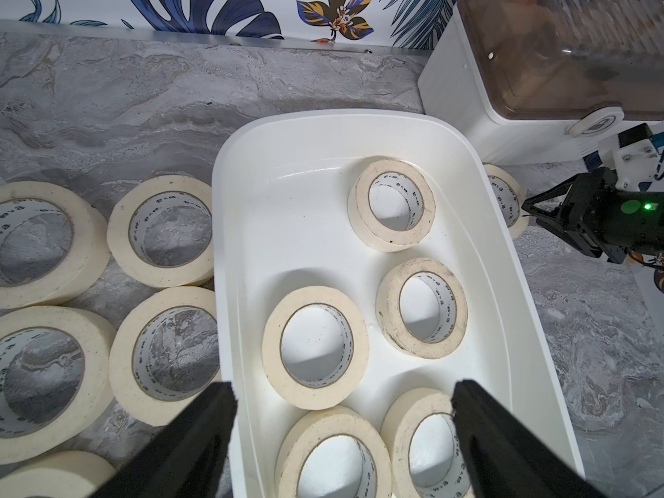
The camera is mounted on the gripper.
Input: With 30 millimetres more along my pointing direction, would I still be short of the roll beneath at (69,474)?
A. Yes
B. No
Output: A
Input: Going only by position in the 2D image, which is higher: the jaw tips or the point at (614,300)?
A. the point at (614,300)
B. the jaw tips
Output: A
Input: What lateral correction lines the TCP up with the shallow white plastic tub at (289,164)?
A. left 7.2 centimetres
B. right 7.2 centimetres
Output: A
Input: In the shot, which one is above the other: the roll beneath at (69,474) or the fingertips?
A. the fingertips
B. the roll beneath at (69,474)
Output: A
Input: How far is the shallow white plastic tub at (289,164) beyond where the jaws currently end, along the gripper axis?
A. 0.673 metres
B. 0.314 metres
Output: B
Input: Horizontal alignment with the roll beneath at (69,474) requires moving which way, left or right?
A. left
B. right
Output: A
